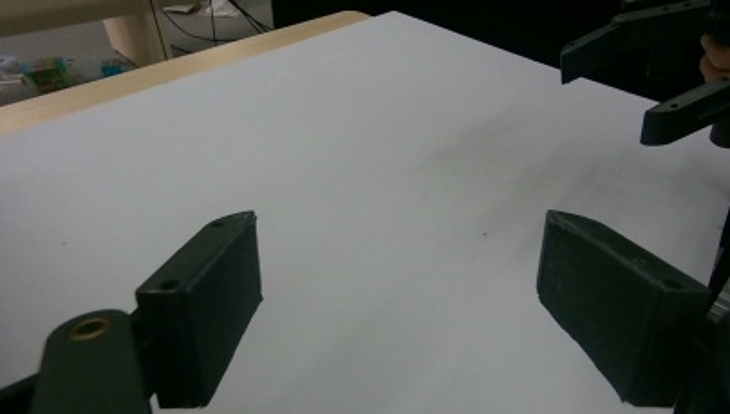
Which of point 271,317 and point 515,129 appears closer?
point 271,317

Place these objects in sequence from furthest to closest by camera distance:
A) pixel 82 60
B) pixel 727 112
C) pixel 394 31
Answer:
pixel 82 60, pixel 394 31, pixel 727 112

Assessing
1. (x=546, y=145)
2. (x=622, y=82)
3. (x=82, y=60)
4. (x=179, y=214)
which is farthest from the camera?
(x=82, y=60)

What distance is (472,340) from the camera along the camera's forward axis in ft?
0.76

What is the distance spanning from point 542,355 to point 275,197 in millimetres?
213

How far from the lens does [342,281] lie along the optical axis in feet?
0.84

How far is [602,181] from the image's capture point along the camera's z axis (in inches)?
13.91

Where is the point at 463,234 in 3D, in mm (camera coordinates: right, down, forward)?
(74, 20, 294)

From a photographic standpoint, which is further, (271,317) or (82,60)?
(82,60)

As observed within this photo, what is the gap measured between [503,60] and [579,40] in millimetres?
292

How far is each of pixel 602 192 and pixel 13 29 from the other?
166.4 cm

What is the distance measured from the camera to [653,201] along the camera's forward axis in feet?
1.11

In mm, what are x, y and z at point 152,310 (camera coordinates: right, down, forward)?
(-35, 17, 65)

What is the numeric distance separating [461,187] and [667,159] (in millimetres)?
230

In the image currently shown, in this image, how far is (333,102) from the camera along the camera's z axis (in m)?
0.42

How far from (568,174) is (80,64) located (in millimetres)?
2033

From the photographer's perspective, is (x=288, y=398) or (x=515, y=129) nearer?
(x=288, y=398)

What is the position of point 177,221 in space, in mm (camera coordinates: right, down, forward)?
(-133, 10, 280)

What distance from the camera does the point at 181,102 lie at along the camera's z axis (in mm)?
396

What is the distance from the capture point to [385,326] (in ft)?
0.77

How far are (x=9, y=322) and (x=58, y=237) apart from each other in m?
0.06

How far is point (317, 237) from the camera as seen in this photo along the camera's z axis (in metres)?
0.28

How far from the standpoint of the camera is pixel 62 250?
0.25 meters
